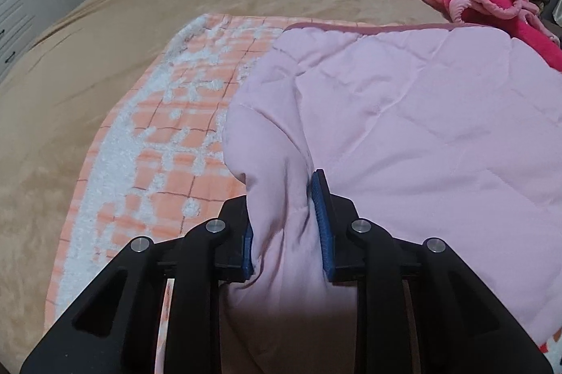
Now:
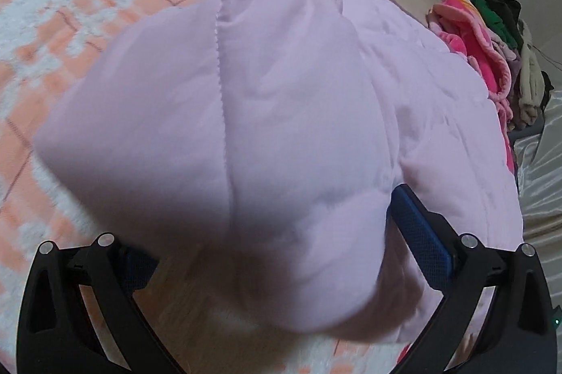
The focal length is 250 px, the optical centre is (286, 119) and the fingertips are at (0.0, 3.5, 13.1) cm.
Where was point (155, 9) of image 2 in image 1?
[177, 211]
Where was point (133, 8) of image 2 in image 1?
[159, 221]
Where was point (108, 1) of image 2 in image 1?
[137, 225]
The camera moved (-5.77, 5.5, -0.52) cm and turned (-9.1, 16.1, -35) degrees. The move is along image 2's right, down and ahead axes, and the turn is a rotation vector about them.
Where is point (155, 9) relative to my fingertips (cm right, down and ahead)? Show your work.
Match in image 1: (177, 211)
Lens distortion: large, but it mostly cancels out here
With the camera's turn undone = (177, 211) rotated by (9.1, -16.1, 35) degrees = (57, 69)
Shift in x = 57 - 155 = -98 px
Pixels from centre = 57 - 286 = -229 px
Depth = (focal length · move right - pixels from centre · move ahead) / shift = (250 · (-5.77) - (-229) · (-0.52)) / (-98) = (-1442.5 - 119.08) / (-98) = -1561.58 / (-98) = 15.9 cm
Right of the camera ≈ -10.0 cm
Down from the camera ≈ -8.5 cm
From the fingertips = (right, down, depth) - fingertips = (-10.0, -8.5, 15.9) - (0.0, 3.5, 13.1) = (-10.0, -12.0, 2.8) cm
If I closed now, would that point be between the fingertips? no
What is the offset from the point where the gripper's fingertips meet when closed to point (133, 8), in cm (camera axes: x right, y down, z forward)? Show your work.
Match in image 1: (159, 221)
Lens distortion: large, but it mostly cancels out here
With the camera's turn undone = (159, 221) rotated by (9.1, -16.1, 35) degrees = (27, 66)
Shift in x = 27 - 133 = -106 px
Pixels from centre = 27 - 286 = -259 px
Depth = (focal length · move right - pixels from centre · move ahead) / shift = (250 · (-5.77) - (-259) · (-0.52)) / (-106) = (-1442.5 - 134.68) / (-106) = -1577.18 / (-106) = 14.9 cm
Right of the camera ≈ -11.6 cm
Down from the camera ≈ -8.4 cm
From the fingertips = (right, down, depth) - fingertips = (-11.6, -8.4, 14.9) - (0.0, 3.5, 13.1) = (-11.6, -11.9, 1.8) cm
If I closed now, would that point be between the fingertips? no
